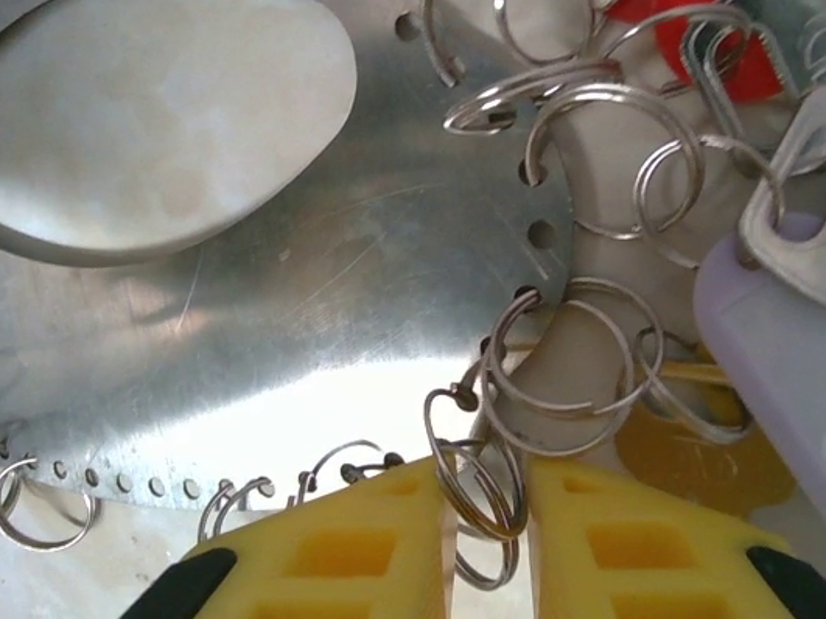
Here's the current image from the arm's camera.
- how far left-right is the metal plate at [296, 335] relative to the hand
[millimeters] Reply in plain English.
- Laterally, the metal plate at [296, 335] lies away from the gripper tips by 35mm to the left.
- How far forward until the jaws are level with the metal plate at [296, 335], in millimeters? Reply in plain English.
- The remaining forward travel before the fingers are even with the metal plate at [296, 335] is 24mm.
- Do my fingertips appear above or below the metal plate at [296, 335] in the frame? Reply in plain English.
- In the frame, the fingertips are below the metal plate at [296, 335].
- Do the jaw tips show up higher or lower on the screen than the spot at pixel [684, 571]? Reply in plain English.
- The jaw tips are higher in the shot.
